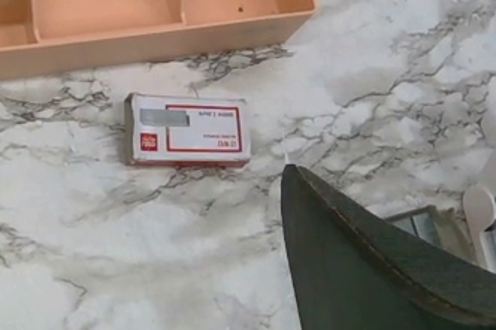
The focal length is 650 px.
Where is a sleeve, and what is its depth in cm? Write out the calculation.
Position in the image: (187, 129)
Edges: (126, 129), (247, 129)
Apparent size = 247 - 126 = 121 px
True size: about 6.9 cm
Depth = focal length * true size / apparent size = 650 * 6.9 / 121 = 37.1 cm
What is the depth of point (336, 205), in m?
0.11
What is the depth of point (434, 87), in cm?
42.7
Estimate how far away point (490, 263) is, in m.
0.38
